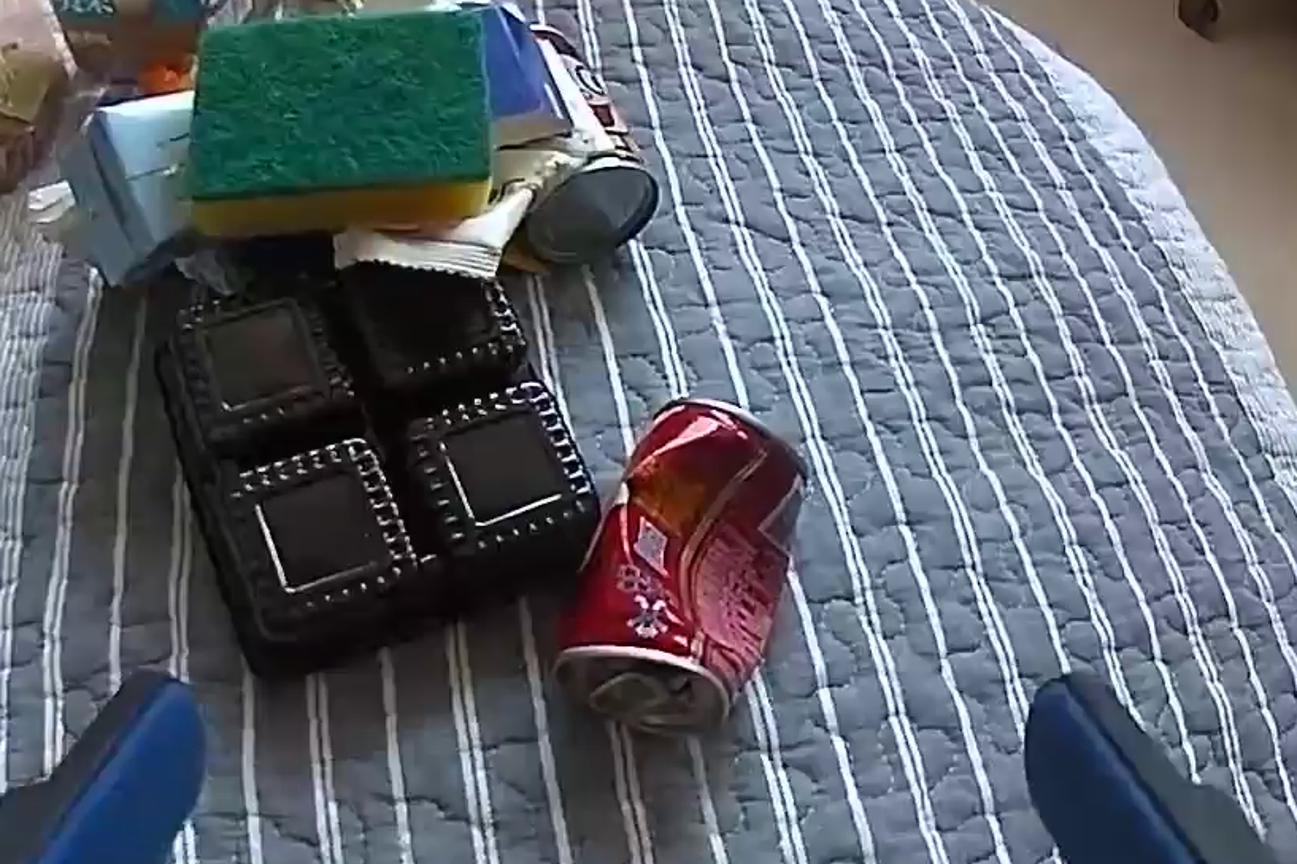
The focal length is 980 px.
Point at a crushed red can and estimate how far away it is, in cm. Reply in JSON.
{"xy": [689, 556], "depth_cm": 26.9}
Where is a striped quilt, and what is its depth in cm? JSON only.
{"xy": [813, 299], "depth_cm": 36.9}
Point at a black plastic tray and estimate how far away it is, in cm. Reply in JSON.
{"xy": [369, 466], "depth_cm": 26.1}
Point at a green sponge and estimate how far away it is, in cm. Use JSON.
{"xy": [340, 108], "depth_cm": 25.9}
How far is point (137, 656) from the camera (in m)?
0.264
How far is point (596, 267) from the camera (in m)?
0.371
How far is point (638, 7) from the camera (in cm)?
45.0
